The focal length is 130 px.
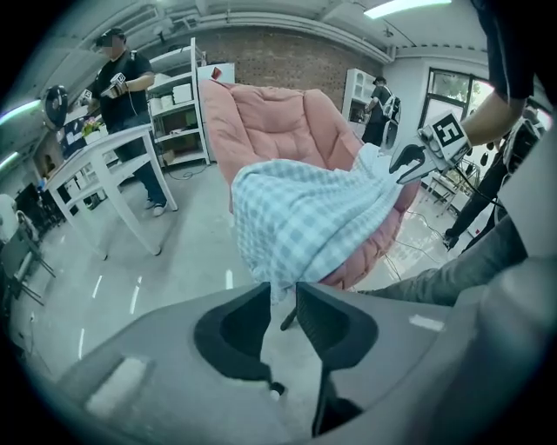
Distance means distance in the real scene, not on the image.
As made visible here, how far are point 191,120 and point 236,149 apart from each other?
237.7cm

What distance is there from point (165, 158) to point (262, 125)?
2.263 metres

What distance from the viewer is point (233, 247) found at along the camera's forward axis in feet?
2.678

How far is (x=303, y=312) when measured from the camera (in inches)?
3.78

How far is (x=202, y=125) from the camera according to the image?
1.572 meters

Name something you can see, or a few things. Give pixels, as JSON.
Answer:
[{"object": "white table", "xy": [104, 165]}]

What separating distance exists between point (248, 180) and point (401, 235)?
137.8 centimetres

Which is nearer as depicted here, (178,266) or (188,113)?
(178,266)

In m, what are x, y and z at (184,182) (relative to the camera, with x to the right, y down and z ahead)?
(-1.295, -0.462, 1.480)

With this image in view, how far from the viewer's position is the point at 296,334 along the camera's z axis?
0.479 m

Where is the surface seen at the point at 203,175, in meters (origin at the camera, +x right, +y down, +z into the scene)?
(-1.116, -0.608, 1.660)

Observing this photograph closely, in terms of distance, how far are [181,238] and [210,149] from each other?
171.2 centimetres

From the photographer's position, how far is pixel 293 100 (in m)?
0.502

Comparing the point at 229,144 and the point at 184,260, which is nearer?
the point at 229,144

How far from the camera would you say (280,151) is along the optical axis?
0.535 m

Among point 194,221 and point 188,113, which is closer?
point 194,221

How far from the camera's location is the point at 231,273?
2.240 feet

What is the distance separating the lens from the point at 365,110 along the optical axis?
83.98 inches
